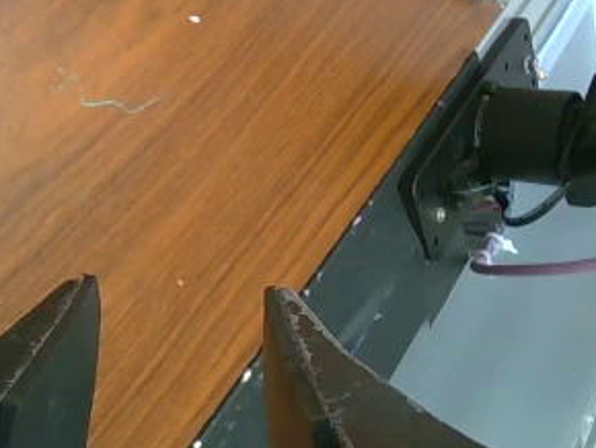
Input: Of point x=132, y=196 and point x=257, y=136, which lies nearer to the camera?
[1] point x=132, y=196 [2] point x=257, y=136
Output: 1
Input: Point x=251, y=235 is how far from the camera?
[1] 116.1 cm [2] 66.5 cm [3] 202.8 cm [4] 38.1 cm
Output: 4
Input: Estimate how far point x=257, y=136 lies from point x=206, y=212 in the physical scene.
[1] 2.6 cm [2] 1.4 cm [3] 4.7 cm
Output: 3
